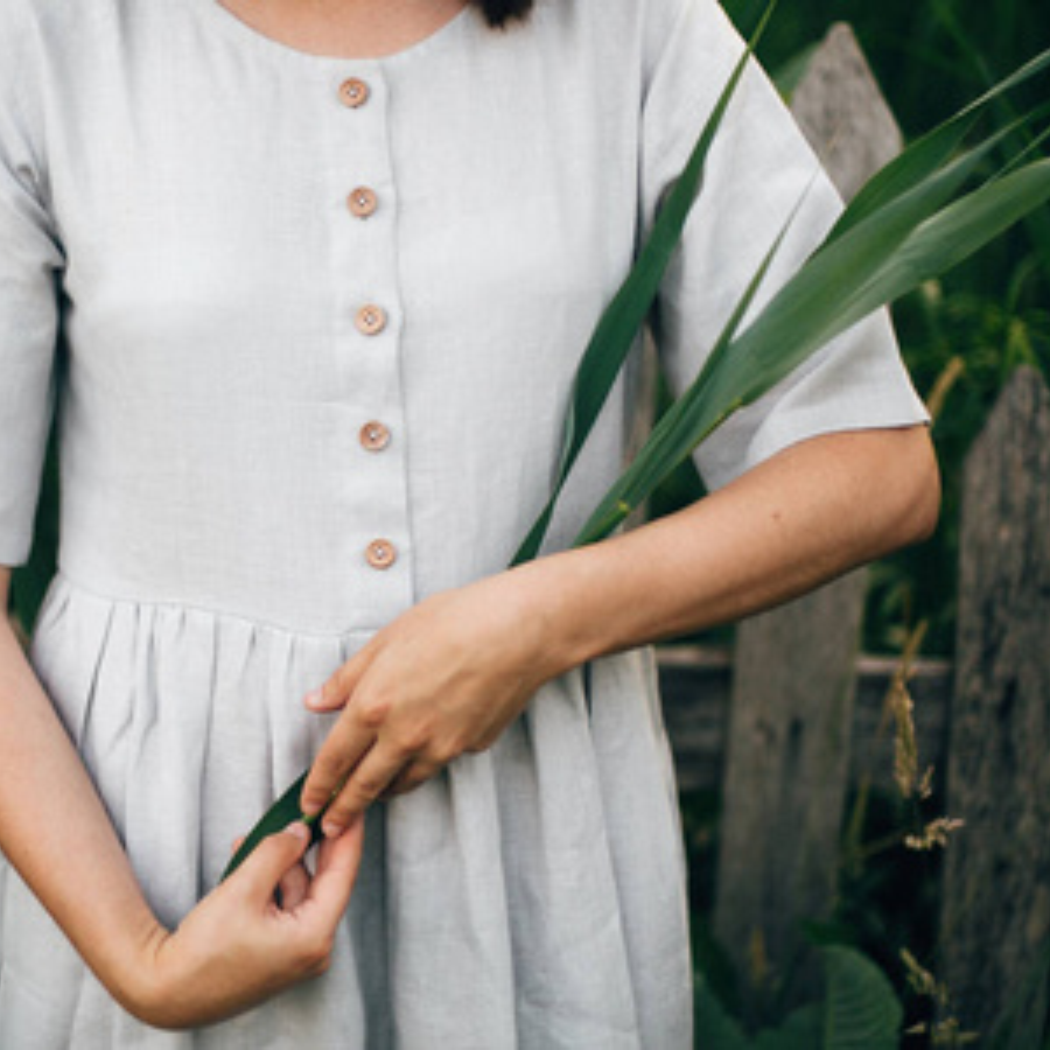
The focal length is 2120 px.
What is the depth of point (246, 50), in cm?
103.4
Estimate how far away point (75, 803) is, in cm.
102.4
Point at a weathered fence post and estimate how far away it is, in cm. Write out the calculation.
Location: (799, 642)
Edge pixels: (757, 964), (855, 40)
Apparent size = sqrt((855 - 757)^2 + (964 - 40)^2) = 929 px
Physical size ≈ 68.9 cm
Distance = focal length * physical size / apparent size = 2120 * 68.9 / 929 = 157.2 cm
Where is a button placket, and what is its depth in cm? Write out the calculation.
Location: (372, 348)
Edge pixels: (358, 68), (379, 621)
Apparent size = sqrt((379 - 358)^2 + (621 - 68)^2) = 553 px
Physical size ≈ 26.8 cm
Distance = focal length * physical size / apparent size = 2120 * 26.8 / 553 = 102.7 cm
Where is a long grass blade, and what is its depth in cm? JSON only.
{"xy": [838, 309], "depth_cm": 94.7}
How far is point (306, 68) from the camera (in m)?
1.03
